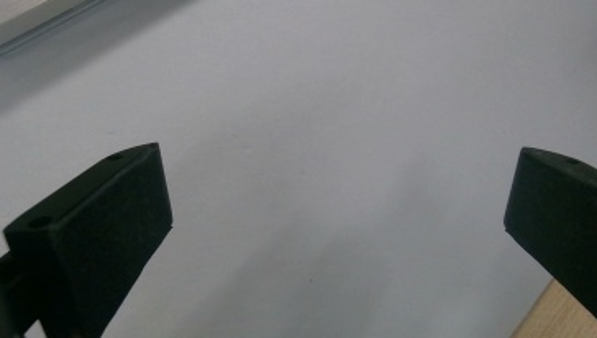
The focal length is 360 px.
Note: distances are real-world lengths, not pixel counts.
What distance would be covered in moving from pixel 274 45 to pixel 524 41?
13.4cm

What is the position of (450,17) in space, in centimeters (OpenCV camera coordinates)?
(8.6, -8.6, 19.7)

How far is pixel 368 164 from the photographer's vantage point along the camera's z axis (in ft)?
0.504

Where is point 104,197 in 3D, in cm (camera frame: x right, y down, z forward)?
(-3.8, 0.6, 7.1)

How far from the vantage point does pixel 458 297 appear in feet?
0.411

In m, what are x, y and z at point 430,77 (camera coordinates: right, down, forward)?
(0.067, -0.046, 0.176)

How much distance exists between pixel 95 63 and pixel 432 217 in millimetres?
186

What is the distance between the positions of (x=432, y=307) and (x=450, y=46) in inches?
5.29

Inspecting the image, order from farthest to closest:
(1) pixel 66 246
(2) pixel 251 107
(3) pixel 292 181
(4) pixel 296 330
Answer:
(2) pixel 251 107, (3) pixel 292 181, (4) pixel 296 330, (1) pixel 66 246

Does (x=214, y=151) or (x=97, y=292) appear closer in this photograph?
(x=97, y=292)

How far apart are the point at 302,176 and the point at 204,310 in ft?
0.210

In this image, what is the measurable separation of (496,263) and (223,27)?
0.179 m

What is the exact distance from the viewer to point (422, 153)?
0.155m

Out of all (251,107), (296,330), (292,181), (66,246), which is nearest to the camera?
(66,246)

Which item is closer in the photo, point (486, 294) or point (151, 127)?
point (486, 294)

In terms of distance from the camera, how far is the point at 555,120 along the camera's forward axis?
0.160 m

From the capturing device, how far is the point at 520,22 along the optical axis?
192mm

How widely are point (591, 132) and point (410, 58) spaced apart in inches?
3.53

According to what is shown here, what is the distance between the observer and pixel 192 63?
0.189 metres

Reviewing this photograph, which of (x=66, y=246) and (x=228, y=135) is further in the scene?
(x=228, y=135)

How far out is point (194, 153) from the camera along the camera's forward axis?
0.530 feet

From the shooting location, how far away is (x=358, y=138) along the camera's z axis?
16.1 centimetres

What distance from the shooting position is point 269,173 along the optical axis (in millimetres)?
154
